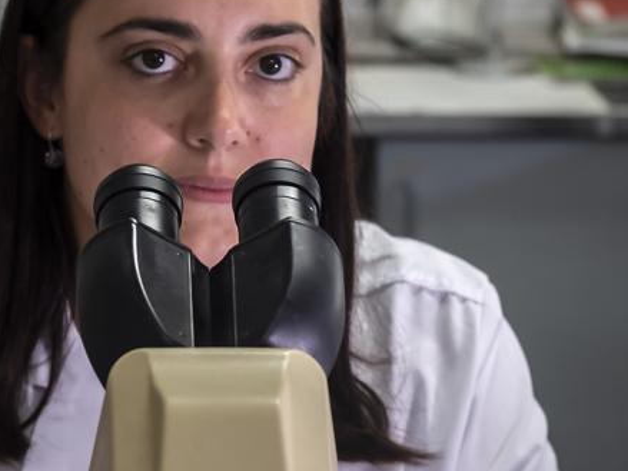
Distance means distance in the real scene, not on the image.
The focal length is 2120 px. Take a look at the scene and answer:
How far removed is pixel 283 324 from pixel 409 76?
272 centimetres

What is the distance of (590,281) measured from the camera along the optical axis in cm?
335

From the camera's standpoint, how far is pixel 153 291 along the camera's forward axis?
0.97 metres

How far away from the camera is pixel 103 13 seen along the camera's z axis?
1.43 meters

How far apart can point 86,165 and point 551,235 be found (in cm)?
197

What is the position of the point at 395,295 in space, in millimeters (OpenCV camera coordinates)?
(60, 45, 1583)

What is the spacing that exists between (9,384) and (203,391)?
60 cm

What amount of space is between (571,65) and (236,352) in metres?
2.88

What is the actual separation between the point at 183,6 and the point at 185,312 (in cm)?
46

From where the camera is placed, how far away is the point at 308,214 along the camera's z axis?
105 centimetres

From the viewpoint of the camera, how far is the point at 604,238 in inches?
132

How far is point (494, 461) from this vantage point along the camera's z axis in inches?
59.9

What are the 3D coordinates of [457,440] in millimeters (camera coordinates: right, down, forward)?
(101, 145, 1513)

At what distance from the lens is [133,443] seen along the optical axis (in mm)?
900

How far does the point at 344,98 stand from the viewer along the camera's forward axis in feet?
5.16

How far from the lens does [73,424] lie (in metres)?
1.47

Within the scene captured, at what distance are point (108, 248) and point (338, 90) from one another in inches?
23.5

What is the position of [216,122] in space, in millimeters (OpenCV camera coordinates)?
(-62, -72, 1350)
